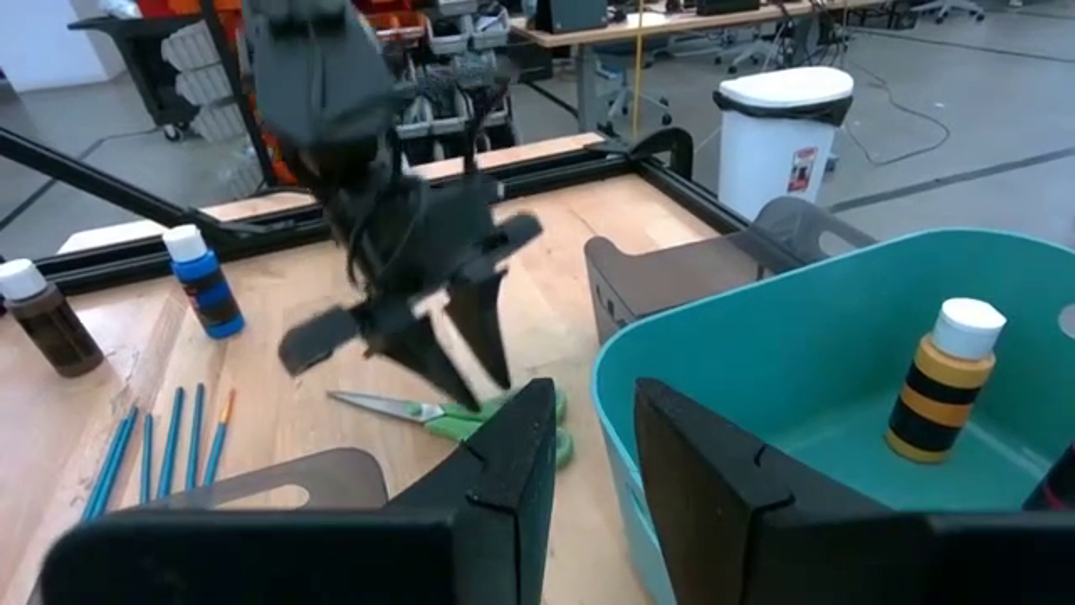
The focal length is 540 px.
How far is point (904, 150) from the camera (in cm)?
284.2
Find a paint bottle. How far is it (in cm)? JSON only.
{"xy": [953, 362], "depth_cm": 28.1}
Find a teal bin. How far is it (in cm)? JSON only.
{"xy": [785, 352], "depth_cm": 30.6}
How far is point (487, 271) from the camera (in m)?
0.345
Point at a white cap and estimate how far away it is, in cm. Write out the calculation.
Location: (968, 326)
Opposite edges: (953, 355), (980, 301)
Size in the image = √((980 − 953)² + (355 − 301)²) = 60 px
True size ≈ 3.1 cm
Depth = focal length × true size ÷ size in the image = 540 × 3.1 ÷ 60 = 27.9 cm
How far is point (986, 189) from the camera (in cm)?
241.8
